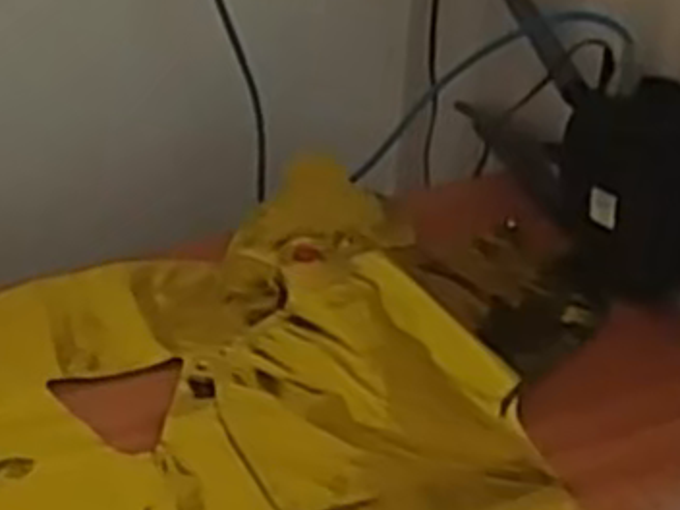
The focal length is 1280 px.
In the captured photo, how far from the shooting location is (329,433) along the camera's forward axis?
0.64 m

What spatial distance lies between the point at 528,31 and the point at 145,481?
354 mm

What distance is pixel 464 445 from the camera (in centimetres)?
63.9

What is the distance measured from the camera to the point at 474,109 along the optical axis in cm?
88.6

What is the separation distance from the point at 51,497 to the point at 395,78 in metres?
0.48

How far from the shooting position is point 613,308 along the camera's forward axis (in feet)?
2.45

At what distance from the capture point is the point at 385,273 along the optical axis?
2.406 feet

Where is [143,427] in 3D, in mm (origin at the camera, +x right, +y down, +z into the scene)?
(-99, 87, 639)

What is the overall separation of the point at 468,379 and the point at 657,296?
129 millimetres

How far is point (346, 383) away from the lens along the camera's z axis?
0.67 m

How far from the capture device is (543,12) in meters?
0.79

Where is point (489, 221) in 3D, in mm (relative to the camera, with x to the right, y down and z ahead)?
(93, -20, 838)

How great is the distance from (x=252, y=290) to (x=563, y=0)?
0.816 ft

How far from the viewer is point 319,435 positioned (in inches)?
25.23

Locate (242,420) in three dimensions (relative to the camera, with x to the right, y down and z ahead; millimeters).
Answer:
(-49, 84, 647)

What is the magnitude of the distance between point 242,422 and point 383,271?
5.40 inches

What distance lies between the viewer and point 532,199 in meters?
0.81
